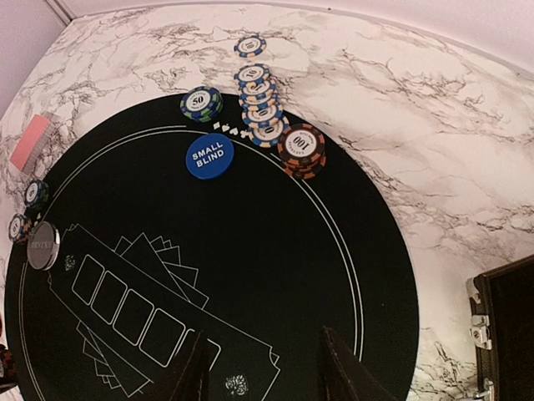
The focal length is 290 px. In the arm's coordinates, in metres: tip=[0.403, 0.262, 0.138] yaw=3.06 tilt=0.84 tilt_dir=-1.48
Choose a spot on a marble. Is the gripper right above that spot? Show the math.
Marble: pixel (432, 117)
Where the gripper would land: (293, 323)
Error right in the picture: about 0.151 m
Error up in the picture: about 0.175 m
Picture right, in the arm's axes = (cos(yaw), sin(yaw)) = (cos(3.06), sin(3.06)) = (-0.997, 0.082)
Picture up, in the arm's axes = (-sin(yaw), cos(yaw)) = (-0.082, -0.997)
Move = error right * picture right + error up * picture up = 0.151 * (-0.997, 0.082) + 0.175 * (-0.082, -0.997) = (-0.165, -0.162) m
New position = tip + move = (0.403, 0.262) + (-0.165, -0.162) = (0.238, 0.100) m
Distance to move = sqrt((-0.165)^2 + (-0.162)^2) = 0.231 m
Lined up (within 0.02 m)? 0.231 >= 0.02, so no
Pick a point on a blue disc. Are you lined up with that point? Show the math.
Blue disc: pixel (210, 154)
Where the gripper would land: (293, 323)
Error right in the picture: about -0.070 m
Error up in the picture: about 0.151 m
Picture right, in the arm's axes = (cos(yaw), sin(yaw)) = (cos(3.06), sin(3.06)) = (-0.997, 0.082)
Picture up, in the arm's axes = (-sin(yaw), cos(yaw)) = (-0.082, -0.997)
Move = error right * picture right + error up * picture up = -0.070 * (-0.997, 0.082) + 0.151 * (-0.082, -0.997) = (0.057, -0.156) m
New position = tip + move = (0.403, 0.262) + (0.057, -0.156) = (0.460, 0.106) m
Distance to move = sqrt(0.057^2 + (-0.156)^2) = 0.166 m
Lined up (within 0.02 m)? 0.166 >= 0.02, so no
